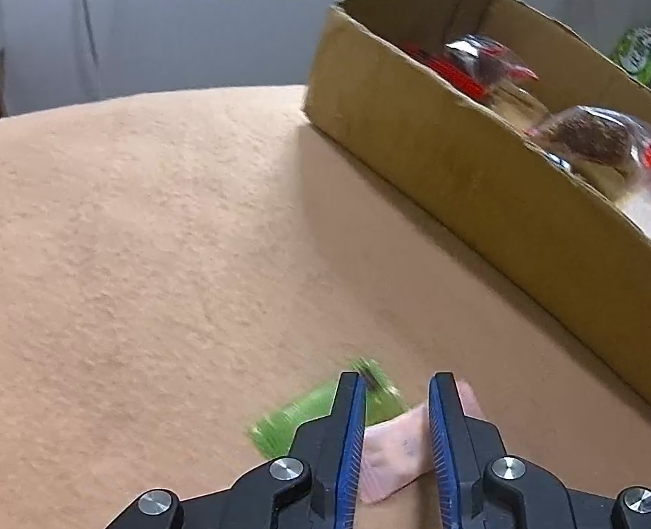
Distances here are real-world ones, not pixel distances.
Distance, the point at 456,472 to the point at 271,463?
0.038 m.
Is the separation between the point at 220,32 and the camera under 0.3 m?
No.
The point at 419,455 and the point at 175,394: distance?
0.076 m.
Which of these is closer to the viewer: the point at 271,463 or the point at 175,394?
The point at 271,463.
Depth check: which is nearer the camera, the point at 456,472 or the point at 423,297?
The point at 456,472.
